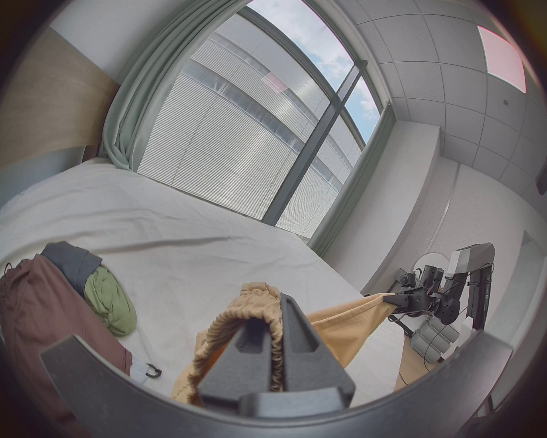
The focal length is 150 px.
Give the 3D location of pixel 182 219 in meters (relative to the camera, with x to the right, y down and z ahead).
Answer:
(-0.435, 0.001, 0.644)

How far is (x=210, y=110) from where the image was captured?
0.896 m

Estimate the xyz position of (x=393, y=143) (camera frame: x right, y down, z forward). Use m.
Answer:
(1.893, -1.182, 1.745)

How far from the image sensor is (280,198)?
5.059ft

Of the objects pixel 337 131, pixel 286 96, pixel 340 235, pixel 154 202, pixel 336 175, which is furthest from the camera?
pixel 340 235

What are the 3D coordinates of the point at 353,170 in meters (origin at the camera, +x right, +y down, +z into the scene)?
(1.072, -0.640, 1.759)

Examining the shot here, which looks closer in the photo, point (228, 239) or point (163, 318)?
point (163, 318)

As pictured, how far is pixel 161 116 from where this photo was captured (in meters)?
0.738

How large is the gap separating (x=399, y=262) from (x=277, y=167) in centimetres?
229.9

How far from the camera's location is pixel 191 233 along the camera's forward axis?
1.917 feet

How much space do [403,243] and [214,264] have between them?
8.667ft

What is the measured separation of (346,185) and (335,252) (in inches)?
38.32

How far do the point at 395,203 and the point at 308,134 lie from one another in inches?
57.27

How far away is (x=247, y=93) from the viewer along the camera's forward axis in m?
0.961

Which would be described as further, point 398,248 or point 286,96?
point 398,248

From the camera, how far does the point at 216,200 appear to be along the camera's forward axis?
4.107 feet

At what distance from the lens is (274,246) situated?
100.9cm

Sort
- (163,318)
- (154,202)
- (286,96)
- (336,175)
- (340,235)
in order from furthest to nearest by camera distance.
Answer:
(340,235), (336,175), (286,96), (154,202), (163,318)

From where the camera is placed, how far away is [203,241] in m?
0.586

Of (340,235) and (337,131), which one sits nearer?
(337,131)

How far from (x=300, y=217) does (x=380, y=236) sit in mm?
1120

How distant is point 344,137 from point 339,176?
509 millimetres

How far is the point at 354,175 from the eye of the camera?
1741 millimetres
